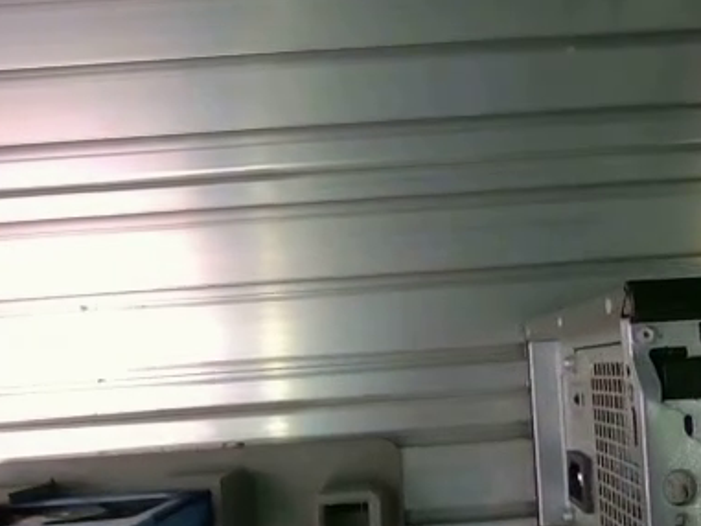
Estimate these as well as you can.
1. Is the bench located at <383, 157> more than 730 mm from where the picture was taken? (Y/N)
N.
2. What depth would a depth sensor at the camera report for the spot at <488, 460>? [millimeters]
The spot at <488, 460> has a depth from the camera of 354 mm.
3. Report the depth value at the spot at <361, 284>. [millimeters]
The camera is separated from the spot at <361, 284> by 373 mm.
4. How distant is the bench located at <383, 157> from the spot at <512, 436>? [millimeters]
The direct distance between the spot at <512, 436> and the bench located at <383, 157> works out to 157 mm.
